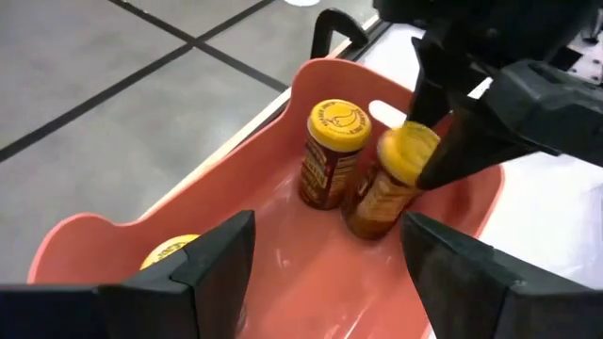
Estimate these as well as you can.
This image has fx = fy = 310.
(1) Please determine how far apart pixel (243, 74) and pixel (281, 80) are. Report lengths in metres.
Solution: They're about 0.23 m apart.
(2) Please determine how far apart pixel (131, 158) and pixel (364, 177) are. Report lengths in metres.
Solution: They're about 1.46 m apart.
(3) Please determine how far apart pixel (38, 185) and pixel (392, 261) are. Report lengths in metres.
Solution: They're about 1.61 m apart.
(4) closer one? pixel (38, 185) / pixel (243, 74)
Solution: It looks like pixel (38, 185) is nearer.
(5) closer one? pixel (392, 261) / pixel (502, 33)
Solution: Pixel (502, 33) is closer.
